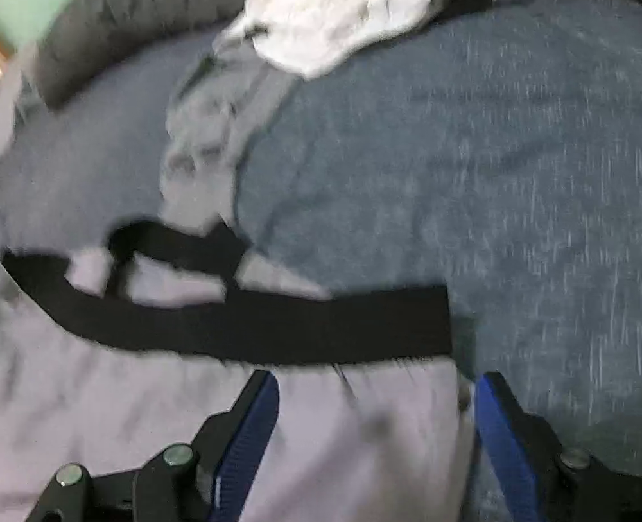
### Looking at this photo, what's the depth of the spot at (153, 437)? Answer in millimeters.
204 millimeters.

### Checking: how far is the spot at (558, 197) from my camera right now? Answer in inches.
9 inches.

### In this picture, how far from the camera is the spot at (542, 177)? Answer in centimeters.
23 centimeters.

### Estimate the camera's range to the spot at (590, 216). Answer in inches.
8 inches.

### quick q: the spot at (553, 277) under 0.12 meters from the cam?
No.

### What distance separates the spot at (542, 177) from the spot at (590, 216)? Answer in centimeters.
4 centimeters.

